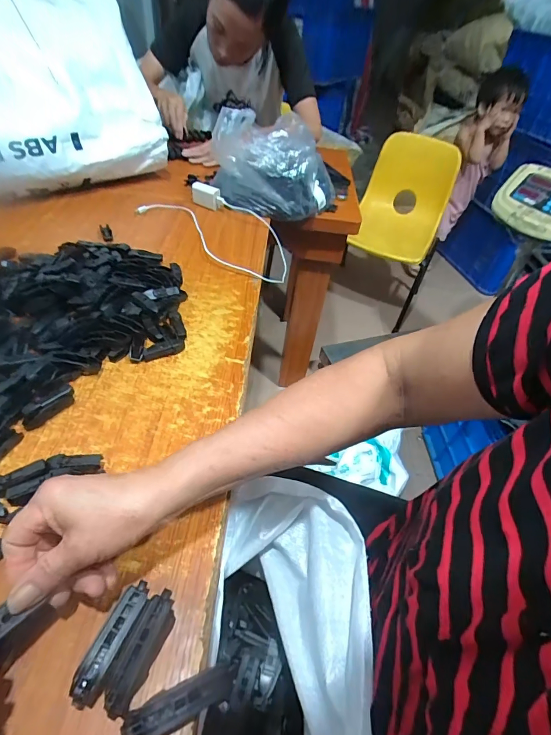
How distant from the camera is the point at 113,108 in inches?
30.34

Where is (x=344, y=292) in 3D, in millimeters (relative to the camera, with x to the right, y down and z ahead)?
(303, -328, 1685)

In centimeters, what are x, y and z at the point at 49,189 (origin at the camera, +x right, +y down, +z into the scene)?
(-42.7, -33.7, 72.4)

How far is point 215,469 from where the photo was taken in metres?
0.292

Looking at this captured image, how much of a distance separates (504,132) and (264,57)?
1121mm

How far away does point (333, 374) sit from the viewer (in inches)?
12.96

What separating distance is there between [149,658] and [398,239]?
5.596 ft

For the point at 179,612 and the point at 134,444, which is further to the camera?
the point at 134,444

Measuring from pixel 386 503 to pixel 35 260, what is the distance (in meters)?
0.617

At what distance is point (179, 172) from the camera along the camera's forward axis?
35.95 inches

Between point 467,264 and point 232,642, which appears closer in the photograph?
point 232,642

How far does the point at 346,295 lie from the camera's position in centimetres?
166.6

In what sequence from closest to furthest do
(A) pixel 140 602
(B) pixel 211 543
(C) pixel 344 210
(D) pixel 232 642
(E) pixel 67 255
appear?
1. (A) pixel 140 602
2. (B) pixel 211 543
3. (D) pixel 232 642
4. (E) pixel 67 255
5. (C) pixel 344 210

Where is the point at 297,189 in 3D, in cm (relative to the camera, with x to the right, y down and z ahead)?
(4.3, -35.1, 75.7)

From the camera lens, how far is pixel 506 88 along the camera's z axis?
1650mm

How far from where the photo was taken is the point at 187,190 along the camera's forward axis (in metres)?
0.841

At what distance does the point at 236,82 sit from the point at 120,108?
1.503 ft

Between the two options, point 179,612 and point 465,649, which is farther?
point 179,612

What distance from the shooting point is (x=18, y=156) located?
2.179 ft

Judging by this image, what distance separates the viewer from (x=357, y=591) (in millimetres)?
325

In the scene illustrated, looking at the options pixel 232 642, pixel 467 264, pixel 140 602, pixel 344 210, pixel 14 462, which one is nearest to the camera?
pixel 140 602

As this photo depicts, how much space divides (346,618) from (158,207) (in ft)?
2.444

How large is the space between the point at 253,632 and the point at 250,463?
0.253 metres
